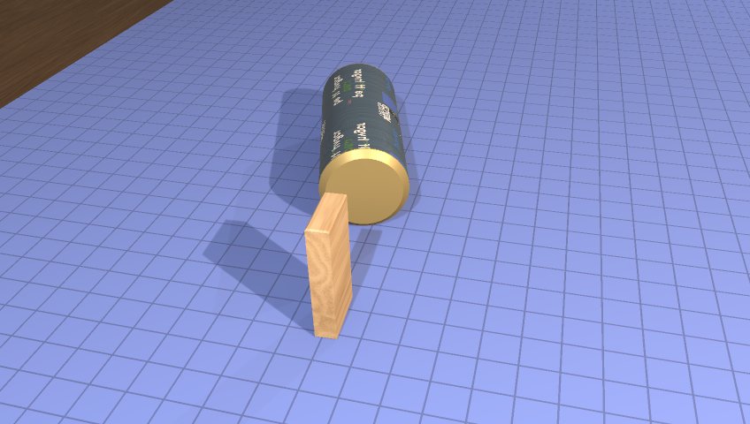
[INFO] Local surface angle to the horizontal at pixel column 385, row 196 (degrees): 90 degrees
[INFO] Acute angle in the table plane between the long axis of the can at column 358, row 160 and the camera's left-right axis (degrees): 87 degrees
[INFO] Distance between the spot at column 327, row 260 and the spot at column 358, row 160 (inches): 3.7 in
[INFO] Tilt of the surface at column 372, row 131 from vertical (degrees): 75 degrees
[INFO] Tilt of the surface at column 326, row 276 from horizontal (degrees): 90 degrees
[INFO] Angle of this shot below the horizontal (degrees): 34 degrees
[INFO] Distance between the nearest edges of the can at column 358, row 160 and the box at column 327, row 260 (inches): 2.3 in
